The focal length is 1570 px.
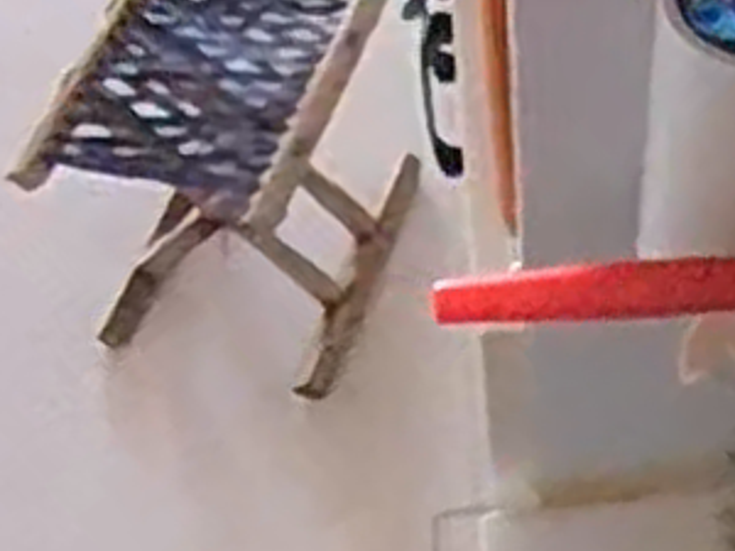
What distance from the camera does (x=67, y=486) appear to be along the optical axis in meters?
1.703

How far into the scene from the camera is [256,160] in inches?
59.68

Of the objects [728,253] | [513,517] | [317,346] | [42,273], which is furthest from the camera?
[42,273]

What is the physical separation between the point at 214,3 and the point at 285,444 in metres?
0.453

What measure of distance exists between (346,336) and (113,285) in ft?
0.892

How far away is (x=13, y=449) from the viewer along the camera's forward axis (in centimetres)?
174.0

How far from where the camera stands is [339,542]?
1.592 metres

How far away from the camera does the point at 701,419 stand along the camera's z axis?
2.148 ft

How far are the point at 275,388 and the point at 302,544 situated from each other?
177 mm

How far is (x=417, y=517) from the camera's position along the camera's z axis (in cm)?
157.0

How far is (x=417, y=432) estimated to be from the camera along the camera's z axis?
5.269 feet

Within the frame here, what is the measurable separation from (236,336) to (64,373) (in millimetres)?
198

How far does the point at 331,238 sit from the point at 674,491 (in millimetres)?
1036

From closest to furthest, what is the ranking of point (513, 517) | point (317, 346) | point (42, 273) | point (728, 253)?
point (728, 253)
point (513, 517)
point (317, 346)
point (42, 273)

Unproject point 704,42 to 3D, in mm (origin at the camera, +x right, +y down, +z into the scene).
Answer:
(87, -60, 403)

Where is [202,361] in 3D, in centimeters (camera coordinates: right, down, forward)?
(-17.5, 9.2, 171.9)

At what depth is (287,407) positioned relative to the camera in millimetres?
1681

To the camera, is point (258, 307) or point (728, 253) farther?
point (258, 307)

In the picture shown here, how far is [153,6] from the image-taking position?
1559mm

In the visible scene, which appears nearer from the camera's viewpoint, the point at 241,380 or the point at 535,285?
the point at 535,285

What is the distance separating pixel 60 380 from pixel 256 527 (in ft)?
0.968

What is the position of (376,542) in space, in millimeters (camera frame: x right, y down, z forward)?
(8, 268, 1580)
